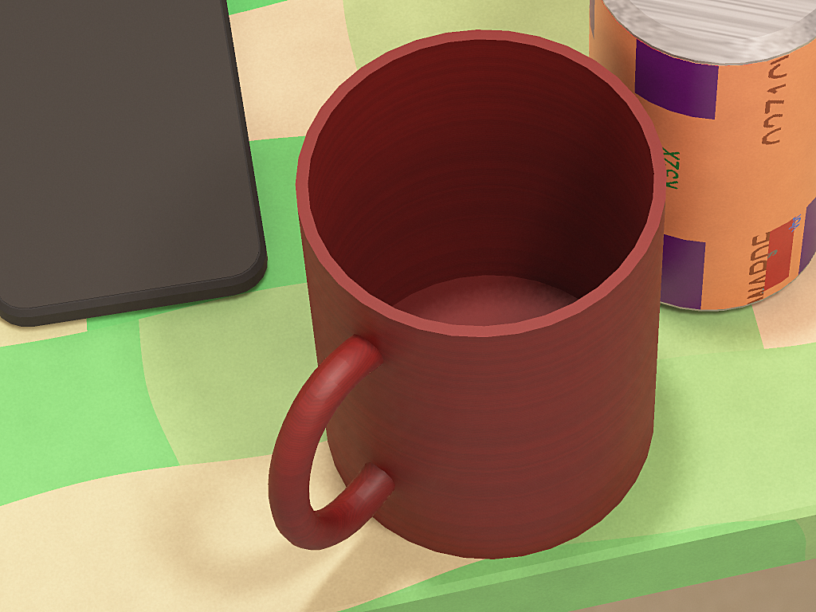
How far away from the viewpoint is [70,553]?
818 millimetres

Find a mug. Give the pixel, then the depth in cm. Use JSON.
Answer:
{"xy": [476, 236], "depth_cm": 83.7}

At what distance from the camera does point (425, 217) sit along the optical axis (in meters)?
0.82

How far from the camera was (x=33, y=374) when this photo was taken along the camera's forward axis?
848 millimetres

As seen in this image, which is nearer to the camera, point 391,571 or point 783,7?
point 783,7

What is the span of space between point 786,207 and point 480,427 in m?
0.11

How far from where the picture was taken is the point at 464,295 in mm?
851

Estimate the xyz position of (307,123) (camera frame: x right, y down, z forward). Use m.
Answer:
(-0.029, -0.052, 0.888)

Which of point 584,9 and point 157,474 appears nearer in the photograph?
point 157,474

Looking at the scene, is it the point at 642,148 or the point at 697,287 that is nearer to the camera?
the point at 642,148

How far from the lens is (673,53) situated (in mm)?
750

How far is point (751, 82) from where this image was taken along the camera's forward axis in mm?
755

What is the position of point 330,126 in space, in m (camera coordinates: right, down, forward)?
(-0.019, -0.044, 0.755)

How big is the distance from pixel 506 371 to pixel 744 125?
9.4 cm

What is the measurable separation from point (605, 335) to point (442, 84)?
83 mm

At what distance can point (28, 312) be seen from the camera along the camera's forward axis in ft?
2.79

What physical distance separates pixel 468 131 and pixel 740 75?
7.9 centimetres

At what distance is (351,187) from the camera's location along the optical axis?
0.79 meters
